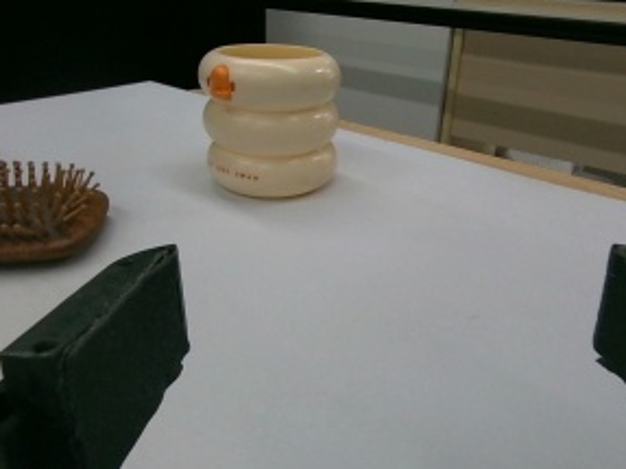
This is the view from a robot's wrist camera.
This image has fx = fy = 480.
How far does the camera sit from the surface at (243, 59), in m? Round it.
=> About 0.31 m
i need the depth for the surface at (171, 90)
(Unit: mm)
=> About 667 mm
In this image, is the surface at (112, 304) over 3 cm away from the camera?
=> Yes
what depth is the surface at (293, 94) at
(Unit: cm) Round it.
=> About 32 cm
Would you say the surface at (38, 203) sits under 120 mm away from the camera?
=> No
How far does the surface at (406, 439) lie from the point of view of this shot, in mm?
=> About 172 mm
